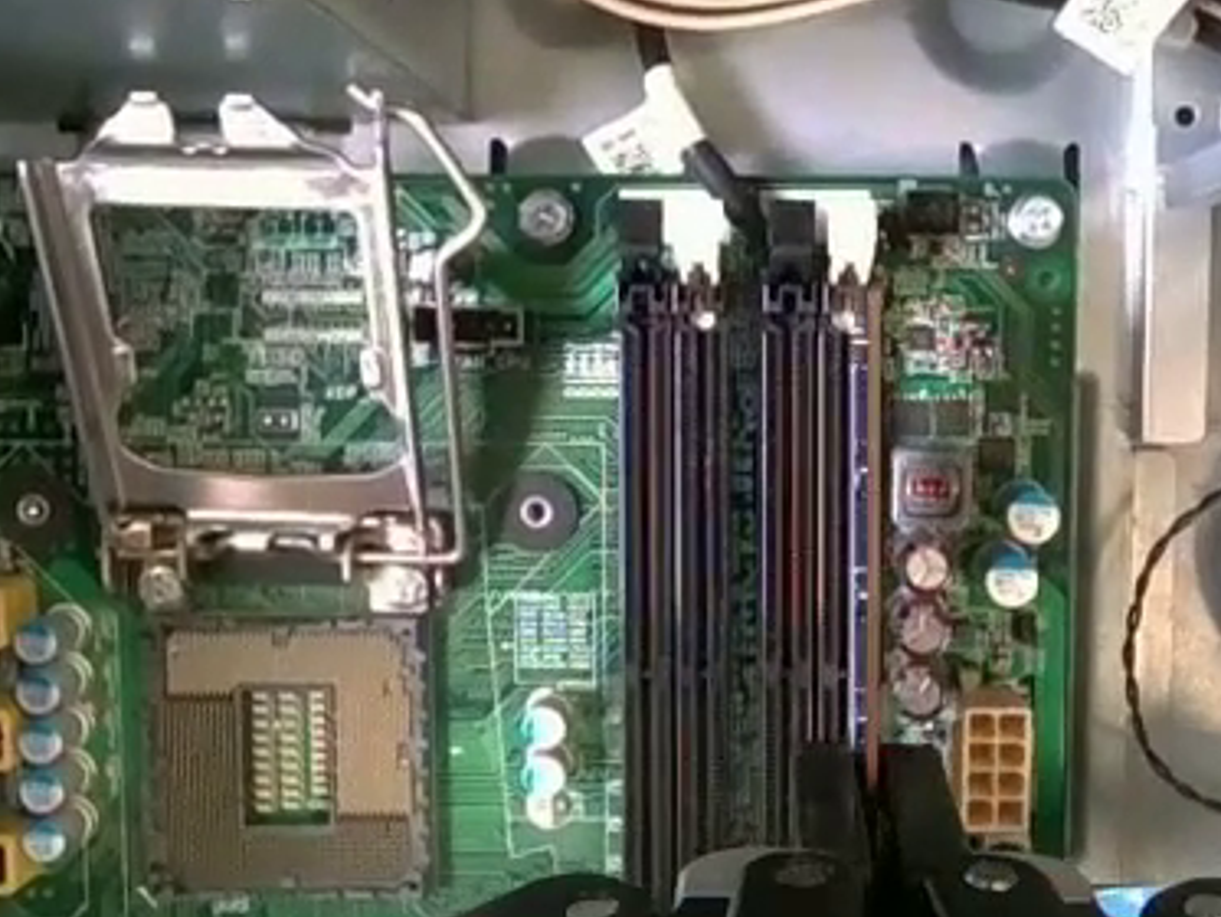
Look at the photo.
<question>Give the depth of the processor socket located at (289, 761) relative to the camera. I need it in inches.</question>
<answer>7.6 inches.</answer>
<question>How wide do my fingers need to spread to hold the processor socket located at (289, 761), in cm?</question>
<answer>4.0 centimeters.</answer>
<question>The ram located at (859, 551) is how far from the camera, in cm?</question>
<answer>18.5 centimeters.</answer>
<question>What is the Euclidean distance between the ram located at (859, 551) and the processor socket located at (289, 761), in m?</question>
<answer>0.091 meters.</answer>
